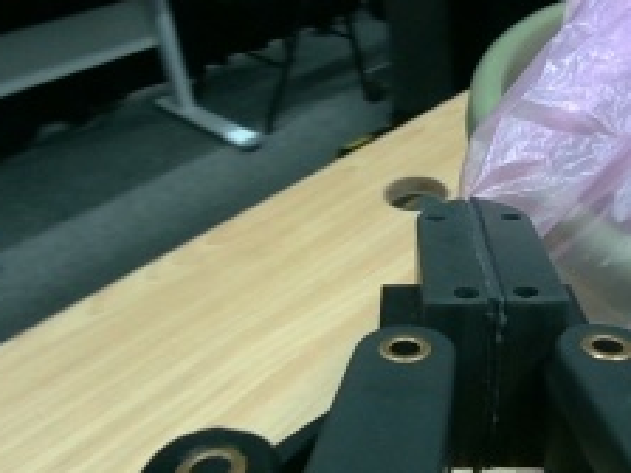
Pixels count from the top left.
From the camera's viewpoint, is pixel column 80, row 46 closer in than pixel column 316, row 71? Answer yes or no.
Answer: yes
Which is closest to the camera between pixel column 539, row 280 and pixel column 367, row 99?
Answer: Should be pixel column 539, row 280.
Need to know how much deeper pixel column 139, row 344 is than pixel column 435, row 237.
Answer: Depth difference is 28 cm.
